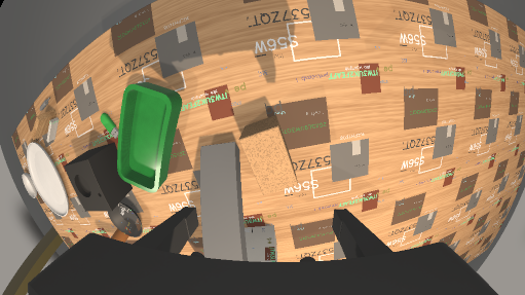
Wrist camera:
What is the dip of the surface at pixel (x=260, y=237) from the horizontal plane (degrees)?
90

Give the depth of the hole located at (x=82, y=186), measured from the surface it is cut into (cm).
0.9

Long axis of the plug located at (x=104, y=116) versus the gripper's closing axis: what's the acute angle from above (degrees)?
54

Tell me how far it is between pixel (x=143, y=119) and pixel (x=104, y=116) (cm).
7.5

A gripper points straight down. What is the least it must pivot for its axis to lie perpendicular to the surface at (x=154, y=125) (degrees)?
0

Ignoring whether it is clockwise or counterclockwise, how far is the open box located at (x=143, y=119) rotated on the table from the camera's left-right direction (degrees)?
68

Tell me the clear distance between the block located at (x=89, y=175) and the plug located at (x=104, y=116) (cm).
1.2

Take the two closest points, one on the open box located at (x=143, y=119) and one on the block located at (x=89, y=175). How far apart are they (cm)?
1.5

